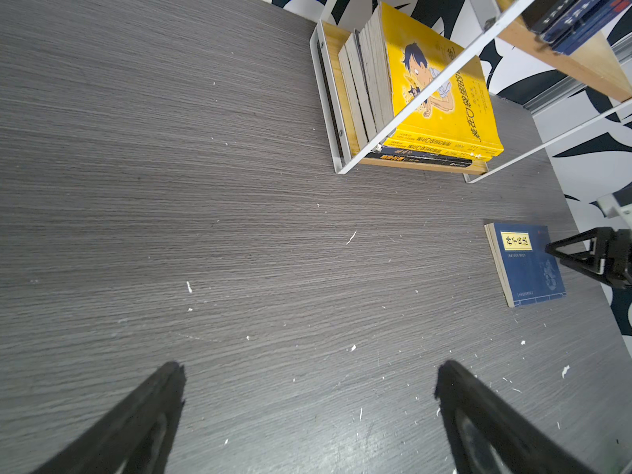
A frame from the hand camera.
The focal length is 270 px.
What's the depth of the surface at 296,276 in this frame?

28.1 cm

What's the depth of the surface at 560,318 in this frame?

50.2 cm

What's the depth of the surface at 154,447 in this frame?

8.1 cm

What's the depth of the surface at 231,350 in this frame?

23.5 cm

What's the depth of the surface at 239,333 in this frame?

24.1 cm

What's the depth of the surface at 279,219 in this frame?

29.0 cm

